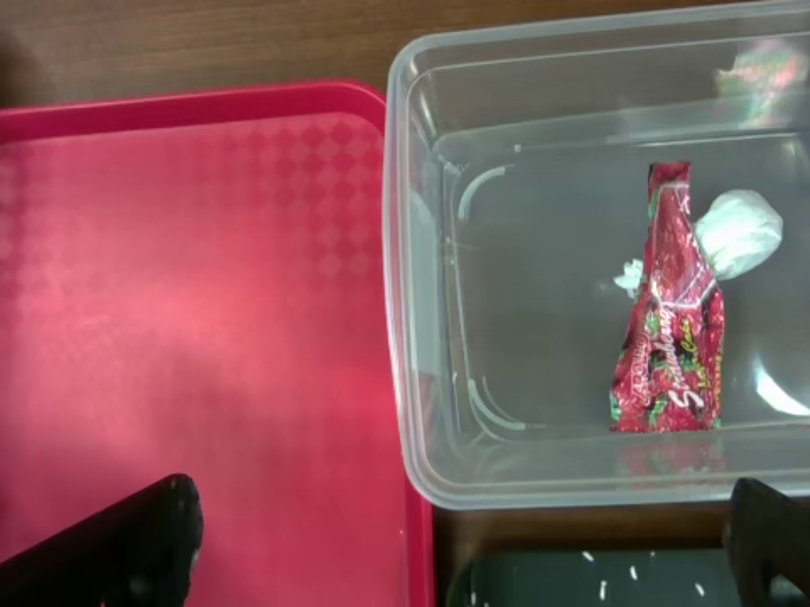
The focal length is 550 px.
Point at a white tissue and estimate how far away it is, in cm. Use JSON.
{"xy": [739, 228], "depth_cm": 26.7}
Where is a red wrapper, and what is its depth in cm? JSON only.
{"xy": [667, 381], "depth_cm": 27.0}
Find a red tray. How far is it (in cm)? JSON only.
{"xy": [157, 343], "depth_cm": 31.2}
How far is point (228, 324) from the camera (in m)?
0.312
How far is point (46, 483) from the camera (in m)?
0.304
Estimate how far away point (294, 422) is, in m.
0.301
